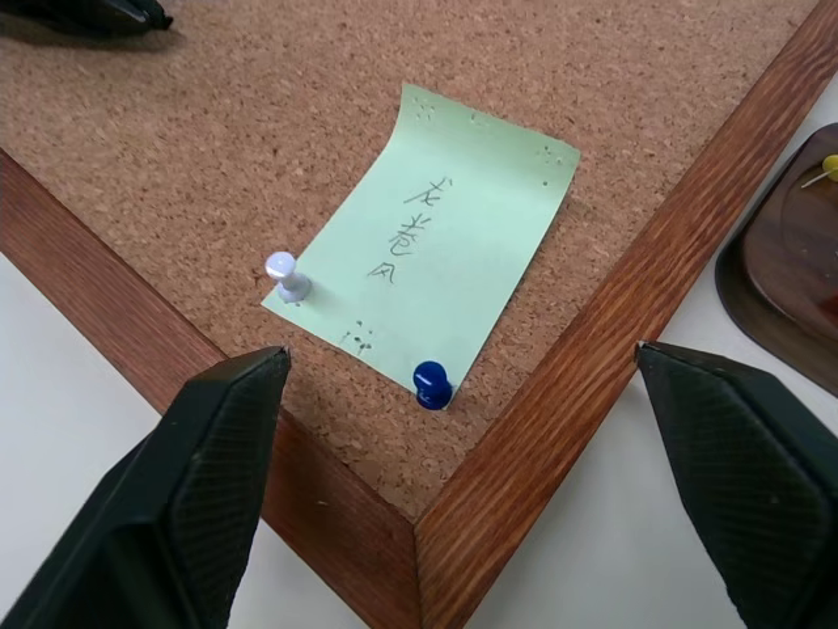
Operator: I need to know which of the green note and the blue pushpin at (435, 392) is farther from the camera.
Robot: the green note
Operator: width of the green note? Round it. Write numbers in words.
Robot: two inches
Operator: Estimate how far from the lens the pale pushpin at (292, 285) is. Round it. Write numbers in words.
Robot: five inches
